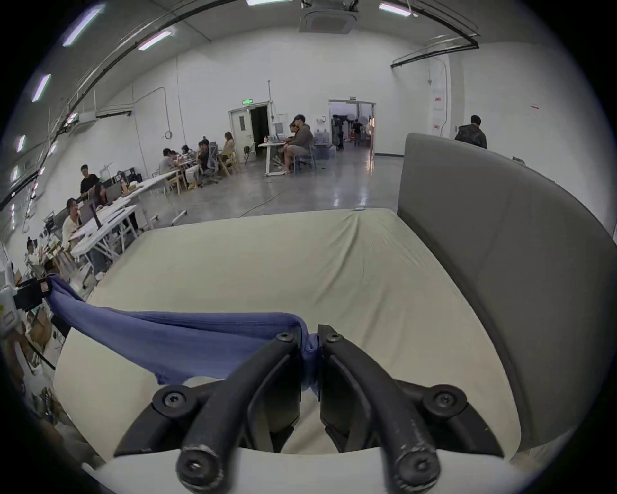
### Find the difference in distance from the camera, the spot at pixel (358, 178) versus the spot at pixel (420, 311). No need to be exact.
311 cm

### The spot at pixel (214, 293) to the spot at pixel (395, 351), how far? No need to be exact.
65 cm

### The spot at pixel (395, 337) and the spot at pixel (214, 293): how much farther off is the second one? No need to be exact.
17 cm

